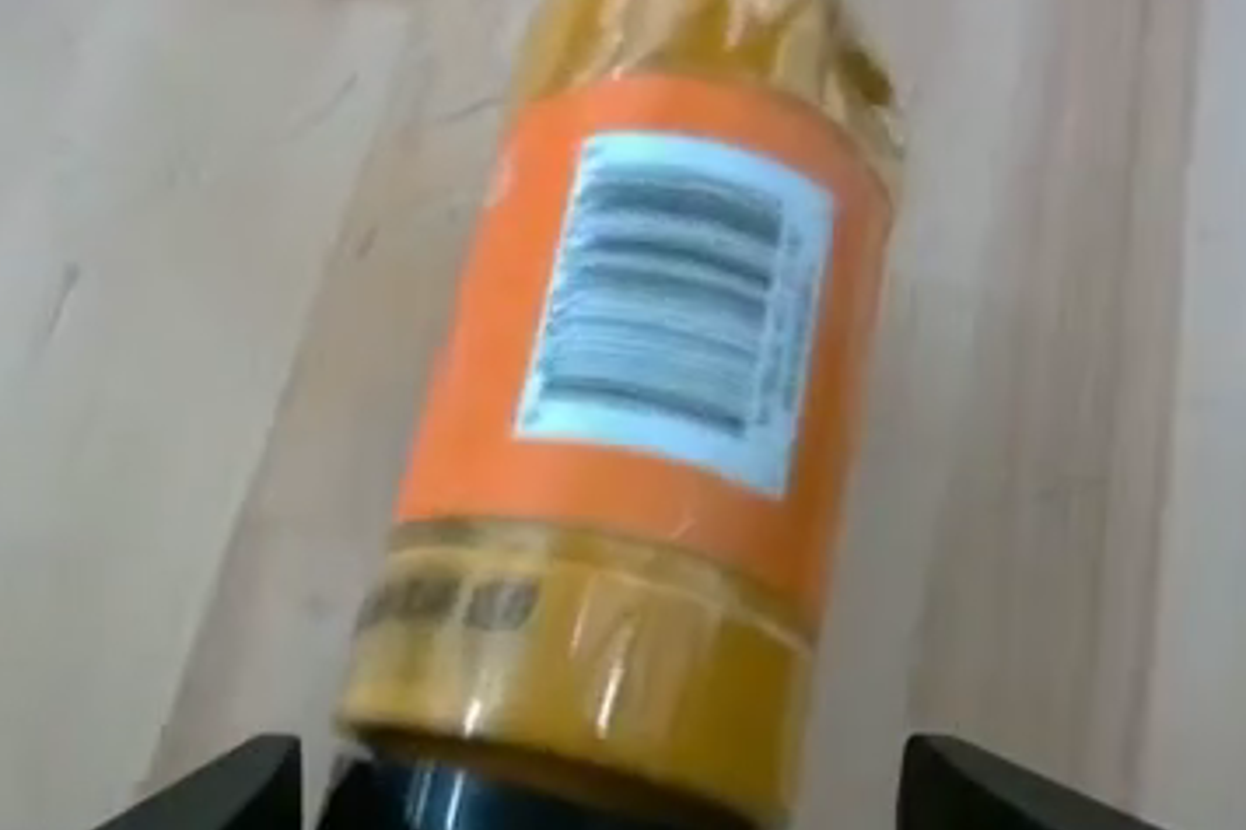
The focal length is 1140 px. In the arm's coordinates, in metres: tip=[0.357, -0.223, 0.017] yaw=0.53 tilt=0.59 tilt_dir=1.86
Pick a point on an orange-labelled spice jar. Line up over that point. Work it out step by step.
Orange-labelled spice jar: pixel (628, 541)
Spot straight below the gripper: (611, 779)
Gap right in the image ≈ -0.001 m
Gap up in the image ≈ 0.019 m
Image right, in the arm's axes = (cos(yaw), sin(yaw)) = (cos(0.53), sin(0.53)) = (0.863, 0.506)
Image up, in the arm's axes = (-sin(yaw), cos(yaw)) = (-0.506, 0.863)
Move = gap right × image right + gap up × image up = -0.001 × (0.863, 0.506) + 0.019 × (-0.506, 0.863) = (-0.010, 0.016) m
Target = tip + move = (0.357, -0.223) + (-0.010, 0.016) = (0.347, -0.207) m
Length of the move = √((-0.010)² + 0.016²) = 0.019 m
Lined up to begin with (within 0.02 m)? 0.019 < 0.02, so yes
